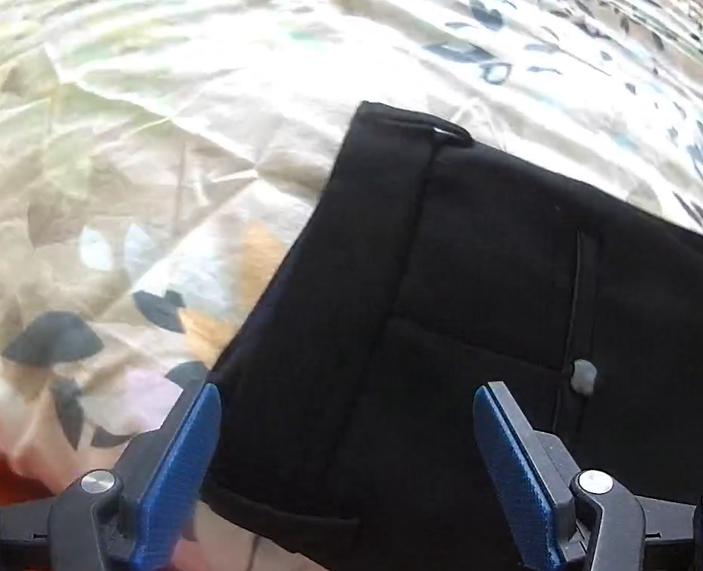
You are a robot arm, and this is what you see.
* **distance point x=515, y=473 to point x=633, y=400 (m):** 0.112
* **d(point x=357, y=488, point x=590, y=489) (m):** 0.086
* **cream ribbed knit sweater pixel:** cream ribbed knit sweater not visible
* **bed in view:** Y
